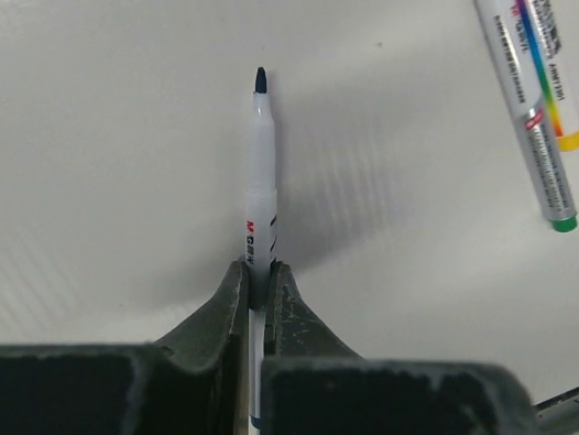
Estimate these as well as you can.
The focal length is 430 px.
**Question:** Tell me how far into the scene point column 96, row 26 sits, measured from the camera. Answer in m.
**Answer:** 0.112 m, roughly.

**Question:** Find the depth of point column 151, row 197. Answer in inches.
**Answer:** About 5.2 in.

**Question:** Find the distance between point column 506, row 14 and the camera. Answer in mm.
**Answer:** 132 mm or so.

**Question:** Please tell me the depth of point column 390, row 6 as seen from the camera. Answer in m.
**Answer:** It's 0.128 m away.

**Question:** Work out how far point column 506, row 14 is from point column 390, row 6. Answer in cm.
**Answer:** ~3.7 cm

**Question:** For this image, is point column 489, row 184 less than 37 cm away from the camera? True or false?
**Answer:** true

